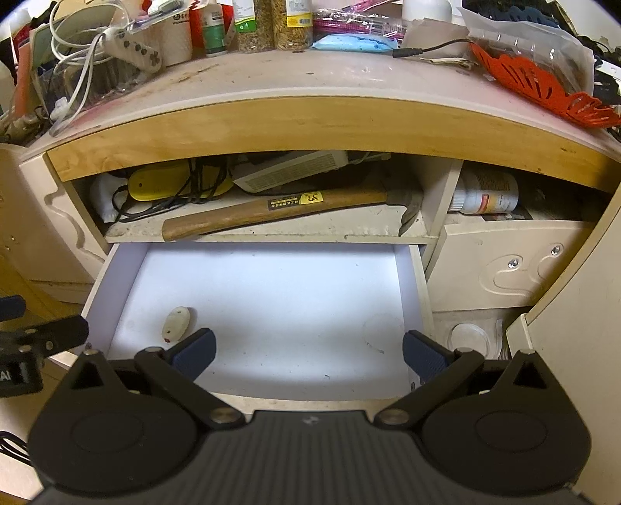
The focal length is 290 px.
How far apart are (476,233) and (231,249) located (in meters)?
0.331

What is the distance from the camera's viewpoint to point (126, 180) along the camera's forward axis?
0.329 m

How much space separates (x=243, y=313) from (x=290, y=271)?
0.281ft

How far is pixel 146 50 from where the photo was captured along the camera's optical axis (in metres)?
0.261

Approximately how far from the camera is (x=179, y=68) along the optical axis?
1.034ft

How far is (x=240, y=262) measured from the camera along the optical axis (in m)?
0.407

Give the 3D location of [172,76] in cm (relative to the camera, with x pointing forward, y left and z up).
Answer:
(28.0, 17.3, 23.8)

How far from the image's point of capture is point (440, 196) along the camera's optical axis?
0.271m

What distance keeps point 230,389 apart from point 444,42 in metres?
0.508

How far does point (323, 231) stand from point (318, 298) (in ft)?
0.301

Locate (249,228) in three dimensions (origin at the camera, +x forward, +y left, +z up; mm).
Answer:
(328, 68, 40)

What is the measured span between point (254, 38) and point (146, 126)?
24.1 centimetres

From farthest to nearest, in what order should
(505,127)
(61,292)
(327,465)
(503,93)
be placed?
(61,292) > (503,93) > (505,127) > (327,465)

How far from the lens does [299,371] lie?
12.11 inches

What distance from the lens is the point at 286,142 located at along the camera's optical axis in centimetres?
21.8

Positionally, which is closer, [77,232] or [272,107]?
[272,107]

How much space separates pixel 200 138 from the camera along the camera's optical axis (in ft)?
0.702

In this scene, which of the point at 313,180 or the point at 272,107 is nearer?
the point at 272,107

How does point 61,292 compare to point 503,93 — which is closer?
point 503,93

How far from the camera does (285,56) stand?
0.282 metres

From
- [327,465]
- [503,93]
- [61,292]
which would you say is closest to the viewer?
[327,465]

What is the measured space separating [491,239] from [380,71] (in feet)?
0.686

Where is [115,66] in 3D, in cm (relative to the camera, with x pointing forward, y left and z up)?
(23.8, 24.3, 24.8)
